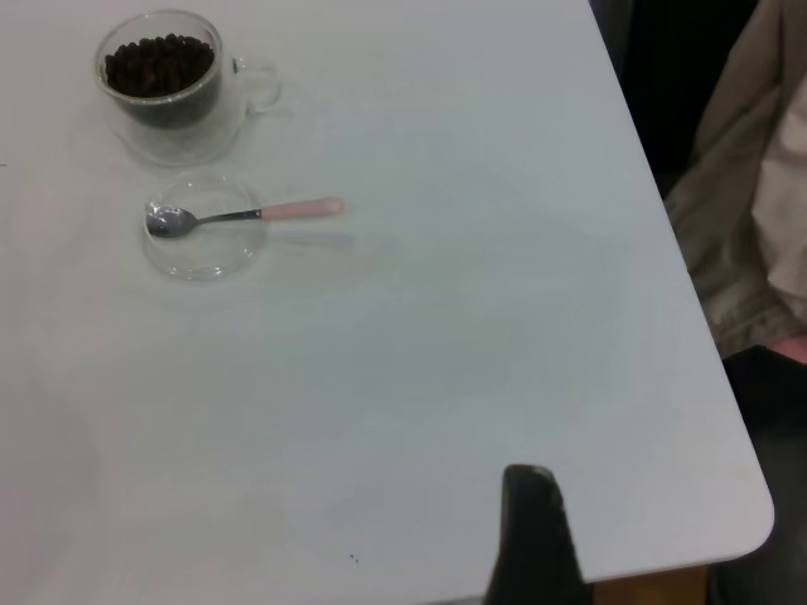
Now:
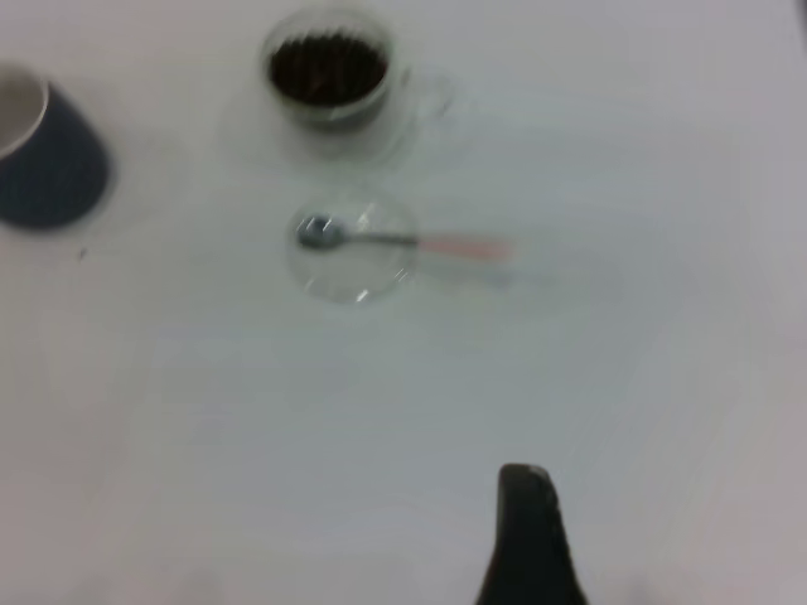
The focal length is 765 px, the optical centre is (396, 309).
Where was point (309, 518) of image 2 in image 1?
[184, 479]
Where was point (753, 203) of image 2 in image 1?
[561, 151]
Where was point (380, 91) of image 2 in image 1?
[210, 76]
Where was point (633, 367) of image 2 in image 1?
[475, 299]
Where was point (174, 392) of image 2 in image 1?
[35, 383]
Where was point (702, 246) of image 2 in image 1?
[523, 191]
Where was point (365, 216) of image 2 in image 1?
[213, 200]
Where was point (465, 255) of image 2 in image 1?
[313, 223]
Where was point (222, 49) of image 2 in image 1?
[59, 69]
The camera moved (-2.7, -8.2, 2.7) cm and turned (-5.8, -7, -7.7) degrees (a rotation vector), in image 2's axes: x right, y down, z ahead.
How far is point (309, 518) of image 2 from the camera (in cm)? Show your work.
Same point in image 1: (184, 479)
Lens distortion: small
Corrected for the turn = (184, 479) rotated by (5.8, 7, 7.7) degrees = (269, 374)
Disparity in y = 374 - 518 = -144 px
Pixels from centre = 374 - 309 = 65 px
Depth = (focal length · move down - pixels from centre · move ahead) / disparity = (765 · (-8.2) - 65 · 2.7) / (-144) = (-6273 - 175.5) / (-144) = -6448.5 / (-144) = 44.8 cm
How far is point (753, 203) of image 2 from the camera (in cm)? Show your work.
Same point in image 1: (561, 151)
Lens distortion: small
Corrected for the turn = (561, 151) rotated by (5.8, 7, 7.7) degrees = (694, 93)
Disparity in y = 93 - 203 = -110 px
Pixels from centre = 93 - 309 = -216 px
Depth = (focal length · move down - pixels from centre · move ahead) / disparity = (765 · (-8.2) - (-216) · 2.7) / (-110) = (-6273 - (-583.2)) / (-110) = -5689.8 / (-110) = 51.7 cm
